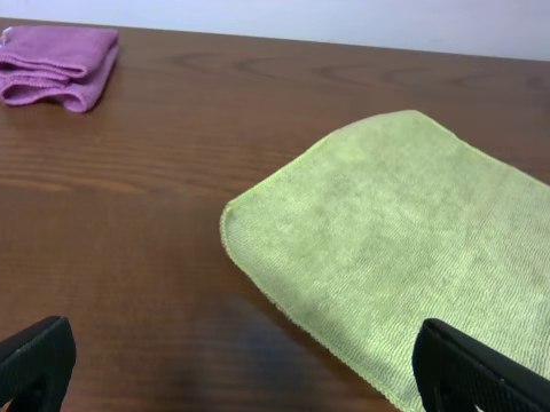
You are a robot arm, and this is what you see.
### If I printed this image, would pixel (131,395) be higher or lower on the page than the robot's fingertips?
lower

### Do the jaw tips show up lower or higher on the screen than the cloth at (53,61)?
lower

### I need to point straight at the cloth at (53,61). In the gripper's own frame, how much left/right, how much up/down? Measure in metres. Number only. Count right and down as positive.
(-0.186, -0.041)

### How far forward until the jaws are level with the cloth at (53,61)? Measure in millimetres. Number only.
321

